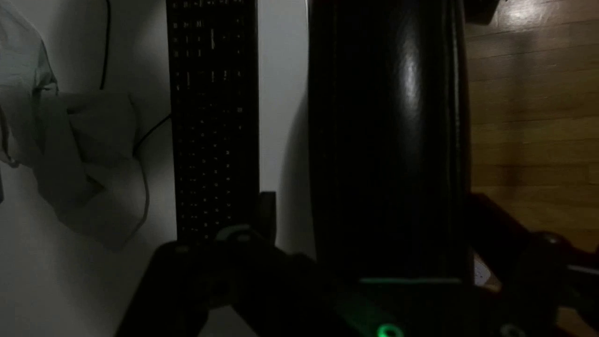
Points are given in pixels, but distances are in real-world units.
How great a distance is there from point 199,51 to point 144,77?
0.398ft

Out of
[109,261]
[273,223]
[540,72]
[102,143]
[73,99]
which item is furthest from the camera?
[540,72]

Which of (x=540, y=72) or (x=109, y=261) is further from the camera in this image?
(x=540, y=72)

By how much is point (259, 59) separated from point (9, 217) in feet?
2.135

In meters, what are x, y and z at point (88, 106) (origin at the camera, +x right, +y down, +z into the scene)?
(-0.337, -0.100, 0.544)

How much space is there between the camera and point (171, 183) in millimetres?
546

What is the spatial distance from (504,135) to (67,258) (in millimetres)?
1189

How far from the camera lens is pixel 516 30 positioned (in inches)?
39.67

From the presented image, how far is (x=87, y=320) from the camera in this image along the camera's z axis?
2.233 ft

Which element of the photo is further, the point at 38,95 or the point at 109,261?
the point at 109,261

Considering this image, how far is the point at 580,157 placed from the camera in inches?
39.30

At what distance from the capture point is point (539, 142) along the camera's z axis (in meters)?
1.032

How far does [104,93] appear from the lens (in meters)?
0.549

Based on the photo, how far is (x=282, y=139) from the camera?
471 millimetres

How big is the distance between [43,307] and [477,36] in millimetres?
1327

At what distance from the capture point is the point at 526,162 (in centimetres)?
105.3

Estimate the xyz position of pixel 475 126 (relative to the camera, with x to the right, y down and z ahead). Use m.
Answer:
(0.555, -0.137, 1.093)
